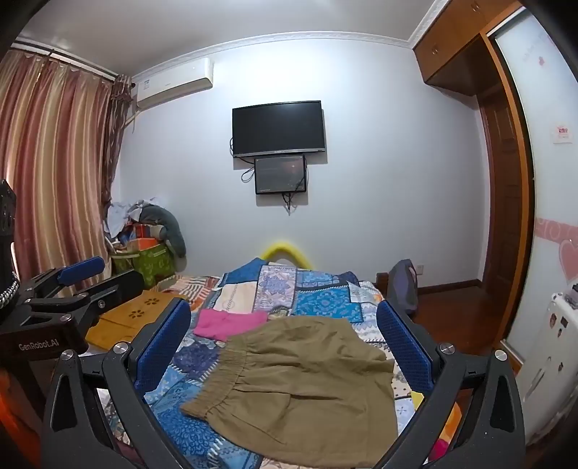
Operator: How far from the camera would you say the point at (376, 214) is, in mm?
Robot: Somewhere near 1686 millimeters.
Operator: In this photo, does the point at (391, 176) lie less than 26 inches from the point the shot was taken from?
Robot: No.
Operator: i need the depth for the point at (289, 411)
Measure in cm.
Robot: It's roughly 28.8 centimeters from the lens.
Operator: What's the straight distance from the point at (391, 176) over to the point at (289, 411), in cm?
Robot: Roughly 177.7 centimeters.
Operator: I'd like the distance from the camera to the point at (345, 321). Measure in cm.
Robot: It's 62.1 centimeters away.
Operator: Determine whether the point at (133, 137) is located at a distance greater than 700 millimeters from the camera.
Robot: Yes.
